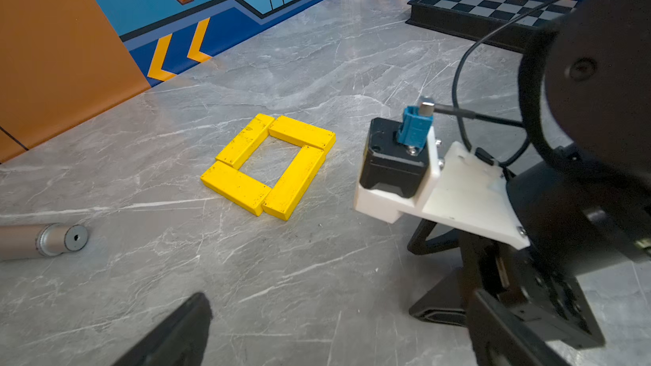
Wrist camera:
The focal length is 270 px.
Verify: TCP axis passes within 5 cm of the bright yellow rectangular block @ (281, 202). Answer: No.
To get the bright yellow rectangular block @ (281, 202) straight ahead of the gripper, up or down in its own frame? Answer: Down.
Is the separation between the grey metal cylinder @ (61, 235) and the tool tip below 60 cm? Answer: Yes.
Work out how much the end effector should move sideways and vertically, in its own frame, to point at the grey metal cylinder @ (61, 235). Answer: 27.8 cm to the left, then 10.0 cm down.
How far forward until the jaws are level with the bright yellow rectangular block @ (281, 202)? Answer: 16.9 cm.
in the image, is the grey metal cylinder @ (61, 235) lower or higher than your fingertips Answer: Higher.
